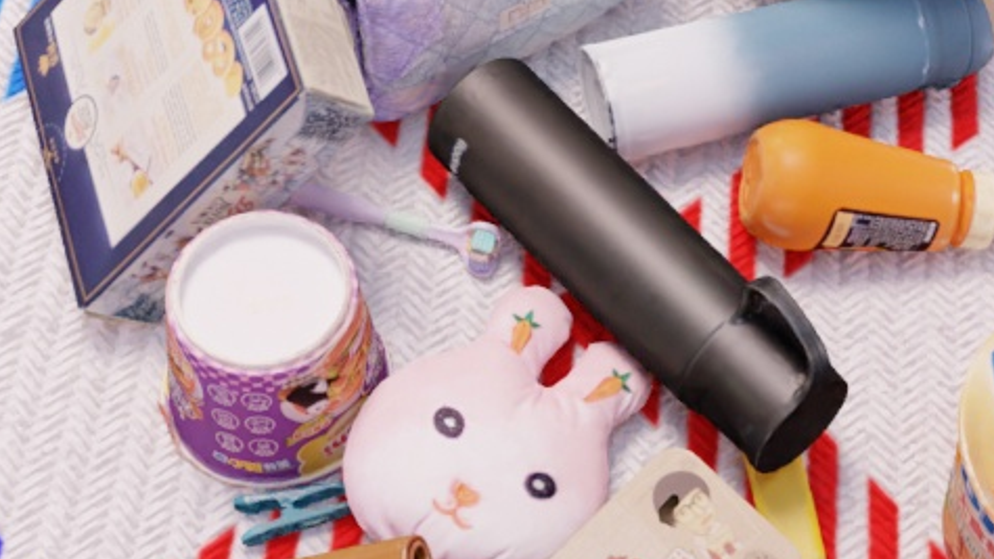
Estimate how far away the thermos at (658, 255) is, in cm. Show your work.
Opposite edges: (448, 93), (825, 428)
True span across the view ≈ 24.3 cm
Span in pixels = sqrt((825 - 448)^2 + (428 - 93)^2) = 504 px
Focal length ≈ 1920 px
Depth = focal length * true span / span in pixels = 1920 * 24.3 / 504 = 92.6 cm
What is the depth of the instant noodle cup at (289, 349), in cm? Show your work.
Opposite edges: (275, 210), (275, 489)
True span across the view ≈ 12.8 cm
Span in pixels = 489 - 210 = 279 px
Depth = focal length * true span / span in pixels = 1920 * 12.8 / 279 = 88.1 cm
